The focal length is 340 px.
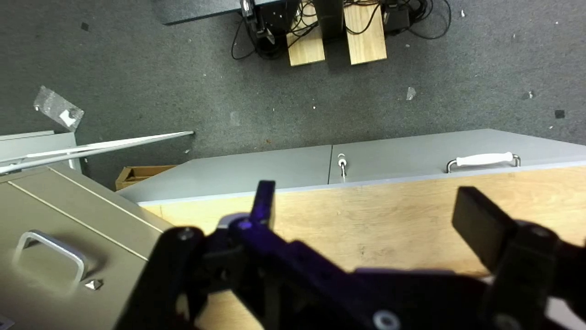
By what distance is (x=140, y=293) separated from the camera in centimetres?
8.4

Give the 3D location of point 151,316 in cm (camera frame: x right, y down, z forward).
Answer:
(-3.3, 3.4, 7.7)

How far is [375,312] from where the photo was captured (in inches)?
2.77

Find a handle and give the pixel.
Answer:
(62, 247)

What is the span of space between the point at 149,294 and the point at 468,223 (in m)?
0.13

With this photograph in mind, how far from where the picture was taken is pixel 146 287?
0.09 m

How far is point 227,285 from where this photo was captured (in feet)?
0.38

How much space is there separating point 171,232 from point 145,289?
1.01 inches

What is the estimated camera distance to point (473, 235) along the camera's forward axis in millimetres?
142

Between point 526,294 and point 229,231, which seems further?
point 229,231

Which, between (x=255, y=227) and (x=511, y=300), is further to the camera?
(x=255, y=227)

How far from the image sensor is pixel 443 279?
0.312ft

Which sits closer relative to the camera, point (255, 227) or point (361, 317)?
point (361, 317)

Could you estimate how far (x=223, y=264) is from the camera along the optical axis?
0.11 meters

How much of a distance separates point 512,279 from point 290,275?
56 millimetres

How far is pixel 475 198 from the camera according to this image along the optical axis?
0.14m

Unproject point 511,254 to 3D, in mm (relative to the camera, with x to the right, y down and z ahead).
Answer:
(61, 25, 95)
